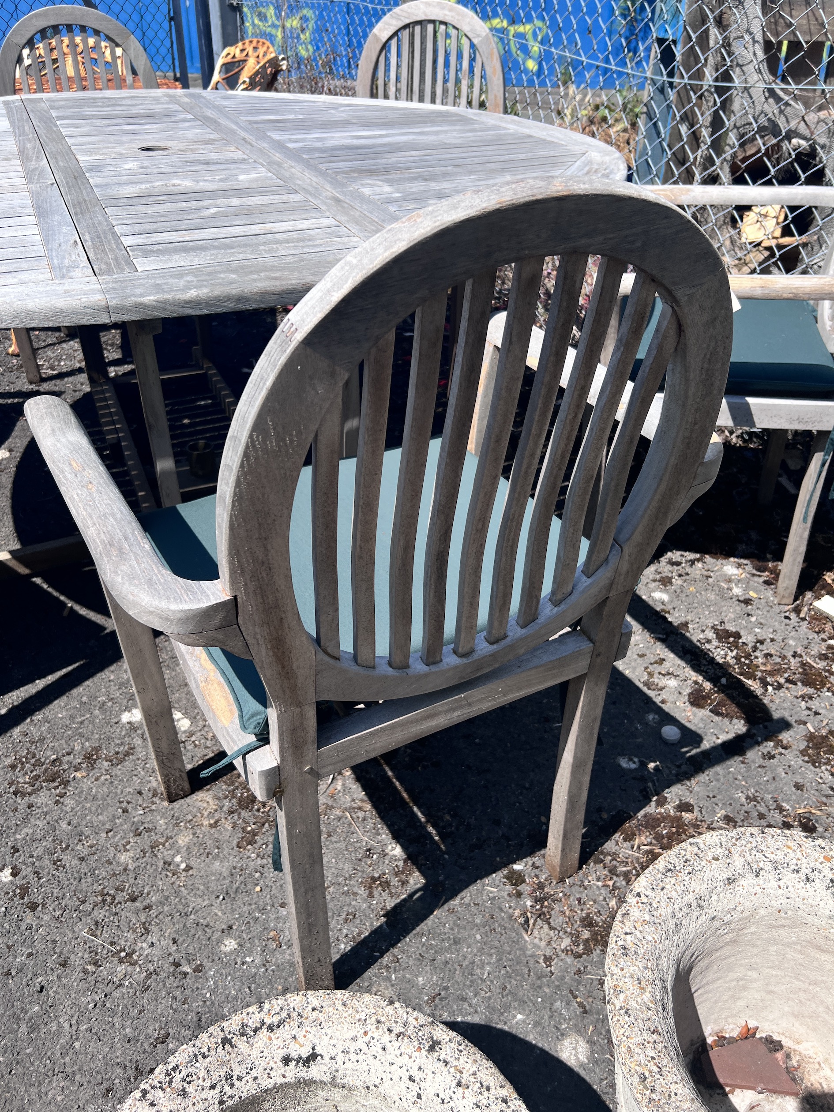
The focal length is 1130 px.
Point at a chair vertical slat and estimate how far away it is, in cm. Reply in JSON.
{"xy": [495, 443], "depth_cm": 105.9}
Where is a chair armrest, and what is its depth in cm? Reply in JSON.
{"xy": [121, 531], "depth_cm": 113.8}
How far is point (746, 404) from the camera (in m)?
1.95
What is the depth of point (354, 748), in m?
1.25
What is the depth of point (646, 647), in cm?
206.0
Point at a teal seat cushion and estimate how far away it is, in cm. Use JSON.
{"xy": [199, 563], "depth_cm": 138.7}
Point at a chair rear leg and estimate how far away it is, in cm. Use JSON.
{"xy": [583, 738], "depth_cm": 146.0}
